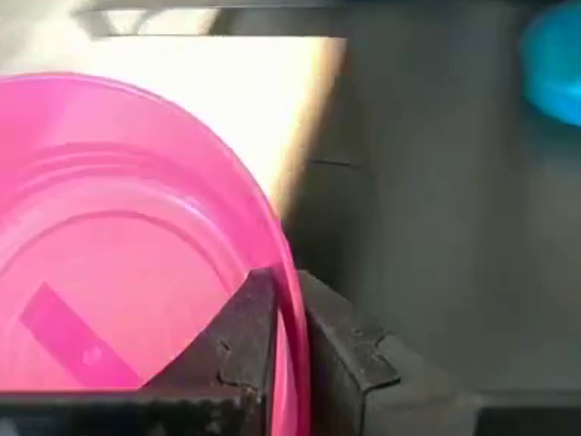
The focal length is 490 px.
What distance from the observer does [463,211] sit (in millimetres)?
405

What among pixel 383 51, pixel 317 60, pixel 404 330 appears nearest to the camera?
pixel 317 60

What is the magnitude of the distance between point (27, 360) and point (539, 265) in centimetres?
34.6

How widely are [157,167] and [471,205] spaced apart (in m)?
0.323

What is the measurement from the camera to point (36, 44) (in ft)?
7.140

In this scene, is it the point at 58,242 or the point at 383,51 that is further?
the point at 383,51

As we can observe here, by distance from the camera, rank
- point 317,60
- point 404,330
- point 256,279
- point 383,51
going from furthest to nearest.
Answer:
point 383,51 → point 404,330 → point 317,60 → point 256,279

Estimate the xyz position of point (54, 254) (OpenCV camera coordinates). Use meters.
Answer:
(-0.077, 0.012, 0.150)

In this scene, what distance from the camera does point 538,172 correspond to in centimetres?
40.8

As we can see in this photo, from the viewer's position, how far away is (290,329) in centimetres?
9.1

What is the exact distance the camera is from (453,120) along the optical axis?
0.450 meters

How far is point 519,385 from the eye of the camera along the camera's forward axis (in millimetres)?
336

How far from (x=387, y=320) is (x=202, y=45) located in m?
0.247

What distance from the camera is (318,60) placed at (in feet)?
1.037

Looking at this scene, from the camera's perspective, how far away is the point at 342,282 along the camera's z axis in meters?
0.395

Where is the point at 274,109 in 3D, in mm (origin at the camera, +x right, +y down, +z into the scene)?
(-11, -68, 304)

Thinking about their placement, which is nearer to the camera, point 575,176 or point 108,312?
point 108,312

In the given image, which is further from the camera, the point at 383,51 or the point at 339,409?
the point at 383,51

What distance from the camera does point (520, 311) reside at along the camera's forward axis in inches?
14.13

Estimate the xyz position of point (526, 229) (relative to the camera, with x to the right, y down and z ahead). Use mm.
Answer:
(177, 8, 387)

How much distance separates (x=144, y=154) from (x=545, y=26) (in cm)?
43.1

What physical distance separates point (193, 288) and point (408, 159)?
13.15 inches
